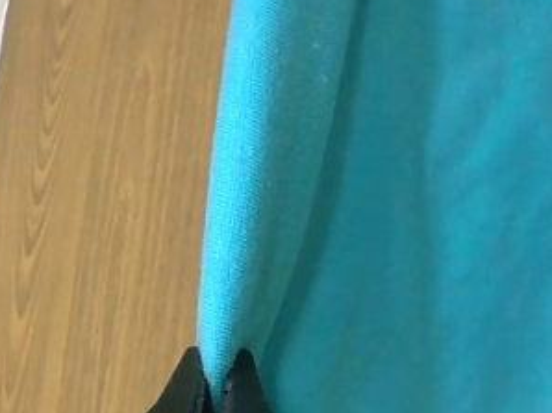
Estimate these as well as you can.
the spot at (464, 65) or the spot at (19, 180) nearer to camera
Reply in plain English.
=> That would be the spot at (464, 65).
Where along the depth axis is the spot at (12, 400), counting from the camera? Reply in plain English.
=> The depth is 39.4 centimeters.
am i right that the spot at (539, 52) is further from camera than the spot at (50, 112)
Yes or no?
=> No
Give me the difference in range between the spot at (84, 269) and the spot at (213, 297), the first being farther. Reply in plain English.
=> Around 25.3 centimeters, I think.
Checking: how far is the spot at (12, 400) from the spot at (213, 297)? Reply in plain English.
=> Just about 31.2 centimeters.
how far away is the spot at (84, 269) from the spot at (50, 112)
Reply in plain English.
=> Around 10.5 centimeters, point to point.
